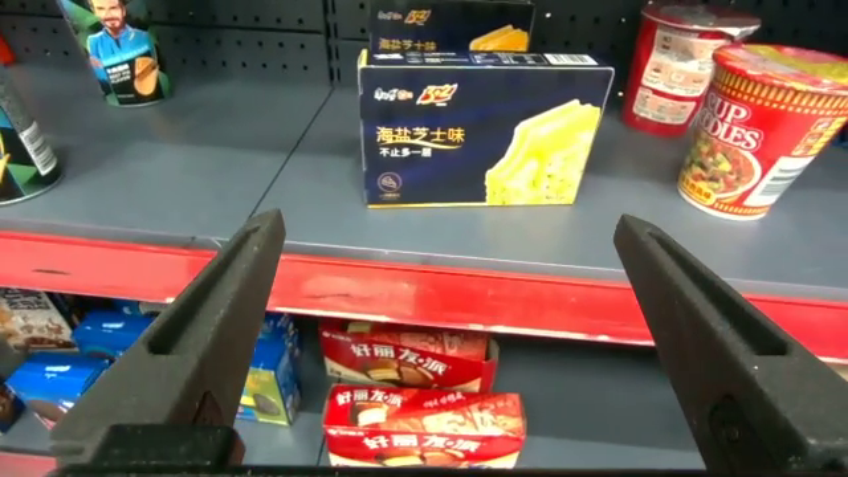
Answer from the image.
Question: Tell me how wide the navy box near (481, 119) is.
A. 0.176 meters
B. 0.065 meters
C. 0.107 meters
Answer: C

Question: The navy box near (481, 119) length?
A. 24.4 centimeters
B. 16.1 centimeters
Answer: B

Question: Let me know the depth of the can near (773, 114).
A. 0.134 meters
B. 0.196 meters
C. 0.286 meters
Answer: C

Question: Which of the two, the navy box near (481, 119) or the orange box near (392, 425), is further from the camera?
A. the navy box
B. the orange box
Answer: B

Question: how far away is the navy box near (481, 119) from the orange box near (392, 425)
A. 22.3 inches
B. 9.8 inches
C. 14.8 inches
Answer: C

